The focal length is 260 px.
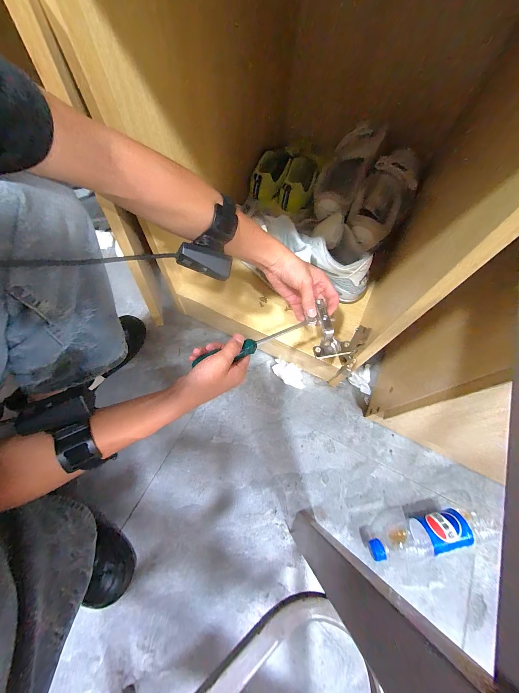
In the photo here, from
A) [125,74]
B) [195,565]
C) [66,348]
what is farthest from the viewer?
[195,565]

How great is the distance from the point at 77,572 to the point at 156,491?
0.572ft

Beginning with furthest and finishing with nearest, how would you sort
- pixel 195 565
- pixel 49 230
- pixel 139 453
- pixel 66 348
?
pixel 139 453, pixel 195 565, pixel 66 348, pixel 49 230

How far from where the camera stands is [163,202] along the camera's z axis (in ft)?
0.944

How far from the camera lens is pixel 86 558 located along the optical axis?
1.113ft

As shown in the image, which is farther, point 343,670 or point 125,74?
point 343,670

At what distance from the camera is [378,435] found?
55.0 centimetres

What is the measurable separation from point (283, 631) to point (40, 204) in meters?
0.664

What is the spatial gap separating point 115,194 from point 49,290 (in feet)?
0.397

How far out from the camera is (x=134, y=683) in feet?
1.261

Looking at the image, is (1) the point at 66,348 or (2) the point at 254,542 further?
(2) the point at 254,542

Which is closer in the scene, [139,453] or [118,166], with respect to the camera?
[118,166]

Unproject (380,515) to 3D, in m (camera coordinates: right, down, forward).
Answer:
(0.232, 0.324, 0.491)

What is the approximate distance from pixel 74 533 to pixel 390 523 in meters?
0.525

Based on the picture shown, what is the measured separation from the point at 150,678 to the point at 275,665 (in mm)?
191

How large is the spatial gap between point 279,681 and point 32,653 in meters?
0.386

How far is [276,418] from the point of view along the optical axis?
0.555 meters

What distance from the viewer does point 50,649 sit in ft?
0.760

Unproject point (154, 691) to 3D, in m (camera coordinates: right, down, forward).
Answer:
(-0.156, 0.512, 0.380)

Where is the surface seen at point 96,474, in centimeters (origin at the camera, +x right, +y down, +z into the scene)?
(-31.4, 24.7, 49.2)

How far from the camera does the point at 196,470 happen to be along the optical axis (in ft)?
1.662

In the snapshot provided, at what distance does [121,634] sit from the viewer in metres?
0.401

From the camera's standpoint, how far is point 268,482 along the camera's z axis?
0.507 m
